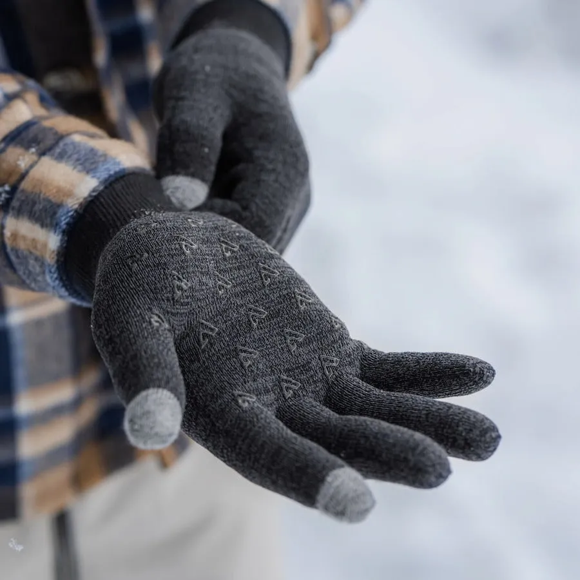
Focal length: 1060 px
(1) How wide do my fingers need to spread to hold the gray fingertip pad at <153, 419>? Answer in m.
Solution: 0.024 meters
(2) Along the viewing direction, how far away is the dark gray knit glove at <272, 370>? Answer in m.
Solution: 0.446 meters
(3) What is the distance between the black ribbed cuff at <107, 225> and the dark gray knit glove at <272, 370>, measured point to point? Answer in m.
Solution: 0.111 meters
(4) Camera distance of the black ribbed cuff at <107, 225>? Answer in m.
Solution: 0.492 meters
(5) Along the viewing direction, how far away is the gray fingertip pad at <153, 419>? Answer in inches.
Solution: 15.5 inches
